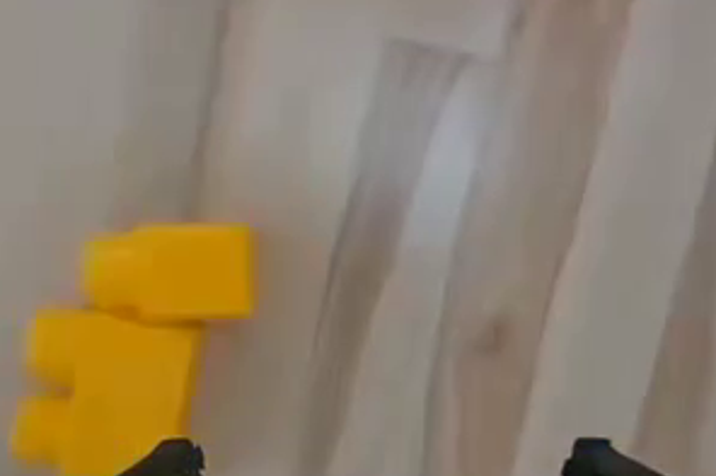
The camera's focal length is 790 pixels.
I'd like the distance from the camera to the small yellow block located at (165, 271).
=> Roughly 260 millimetres.
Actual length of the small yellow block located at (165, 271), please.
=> Roughly 60 millimetres.
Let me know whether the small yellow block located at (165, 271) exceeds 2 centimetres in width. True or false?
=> True.
